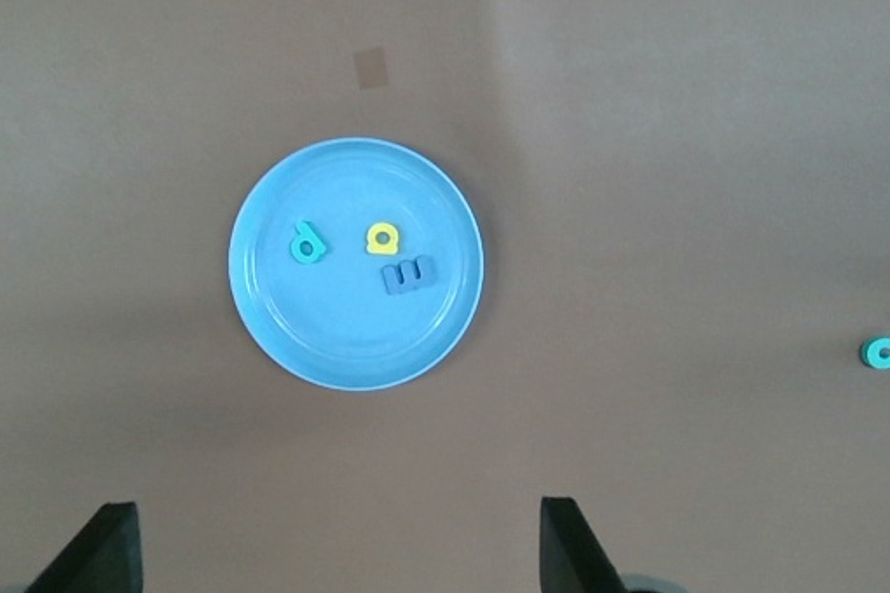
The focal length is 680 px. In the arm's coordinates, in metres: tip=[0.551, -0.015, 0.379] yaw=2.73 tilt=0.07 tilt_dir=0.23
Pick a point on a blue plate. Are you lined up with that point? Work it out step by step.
Blue plate: pixel (346, 328)
Where the gripper would land: (398, 274)
Offset right in the picture ≈ -0.044 m
Offset up in the picture ≈ -0.045 m
Picture right, in the arm's axes = (cos(yaw), sin(yaw)) = (cos(2.73), sin(2.73)) = (-0.916, 0.400)
Picture up, in the arm's axes = (-sin(yaw), cos(yaw)) = (-0.400, -0.916)
Move = offset right × picture right + offset up × picture up = -0.044 × (-0.916, 0.400) + (-0.045) × (-0.400, -0.916) = (0.058, 0.024) m
New position = tip + move = (0.551, -0.015) + (0.058, 0.024) = (0.609, 0.009) m
Length of the move = √(0.058² + 0.024²) = 0.063 m
Lined up (within 0.02 m)? 0.063 ≥ 0.02, so no
